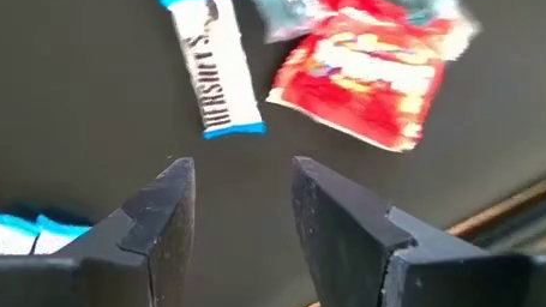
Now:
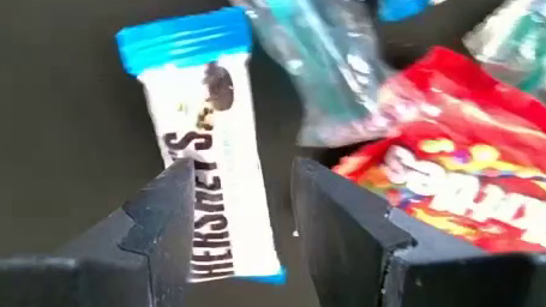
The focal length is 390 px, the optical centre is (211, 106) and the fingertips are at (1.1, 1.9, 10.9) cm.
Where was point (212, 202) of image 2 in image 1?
[211, 76]
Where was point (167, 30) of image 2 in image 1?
out of view
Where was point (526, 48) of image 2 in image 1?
out of view
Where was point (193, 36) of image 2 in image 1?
out of view
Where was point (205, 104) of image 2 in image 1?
[207, 18]
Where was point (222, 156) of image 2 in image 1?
[216, 47]
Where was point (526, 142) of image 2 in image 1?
[391, 30]
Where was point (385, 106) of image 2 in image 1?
[311, 15]
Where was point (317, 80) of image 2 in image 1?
[272, 2]
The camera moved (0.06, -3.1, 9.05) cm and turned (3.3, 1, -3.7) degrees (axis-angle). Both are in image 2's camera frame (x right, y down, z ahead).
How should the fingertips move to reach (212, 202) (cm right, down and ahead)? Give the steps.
Match in image 1: (211, 76)
Lens distortion: small
Corrected for the turn = (211, 76) rotated by (-3.3, -1, 3.7) degrees = (205, 98)
Disparity in y = 98 - 202 = -104 px
Pixels from centre = 98 - 106 = -8 px
Depth = (focal length · move down - pixels from centre · move ahead) / disparity = (390 · (-3.1) - (-8) · 9.05) / (-104) = (-1209 - (-72.4)) / (-104) = -1136.6 / (-104) = 10.9 cm
Right of the camera = (x - centre x) · depth / focal length = (212 - 211) · 10.9 / 390 = 0.0 cm
Down from the camera = (y - centre y) · depth / focal length = (202 - 106) · 10.9 / 390 = 2.7 cm
From the fingertips = (right, down, depth) - fingertips = (0.0, 2.7, 10.9) - (1.1, 1.9, 10.9) = (-1.1, 0.8, 0.0) cm
Would closing now pinch that exact spot? yes
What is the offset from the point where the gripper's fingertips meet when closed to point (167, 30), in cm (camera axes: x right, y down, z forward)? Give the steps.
Match in image 1: out of view, so can't triangulate
Depth by eye ≈ 9.8 cm
Right of the camera = (x - centre x) · depth / focal length = (167 - 211) · 9.8 / 390 = -1.1 cm
Down from the camera = (y - centre y) · depth / focal length = (30 - 106) · 9.8 / 390 = -1.9 cm
From the fingertips = (right, down, depth) - fingertips = (-1.1, -1.9, 9.8) - (1.1, 1.9, 10.9) = (-2.2, -3.8, -1.1) cm
Would closing now pinch that exact spot? no
